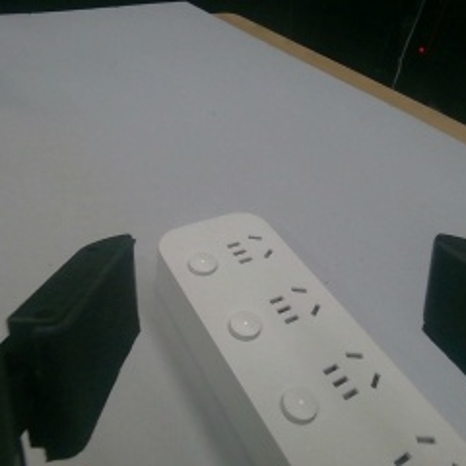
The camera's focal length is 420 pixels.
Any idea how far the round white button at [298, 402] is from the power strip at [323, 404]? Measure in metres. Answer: 0.011 m
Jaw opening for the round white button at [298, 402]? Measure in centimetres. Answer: 1.4 cm
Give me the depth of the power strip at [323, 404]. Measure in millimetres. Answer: 167 mm
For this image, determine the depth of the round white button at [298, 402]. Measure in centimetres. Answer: 16.5 cm
